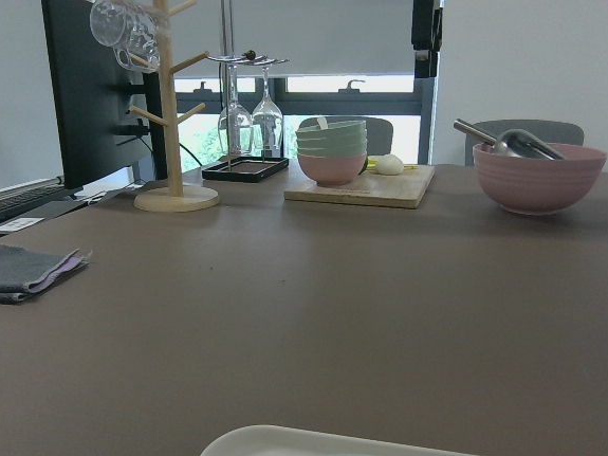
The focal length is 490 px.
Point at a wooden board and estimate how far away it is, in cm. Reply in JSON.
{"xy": [402, 190], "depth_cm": 87.1}
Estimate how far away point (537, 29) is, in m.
1.817
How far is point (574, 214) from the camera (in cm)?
77.5
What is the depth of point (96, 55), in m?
0.896
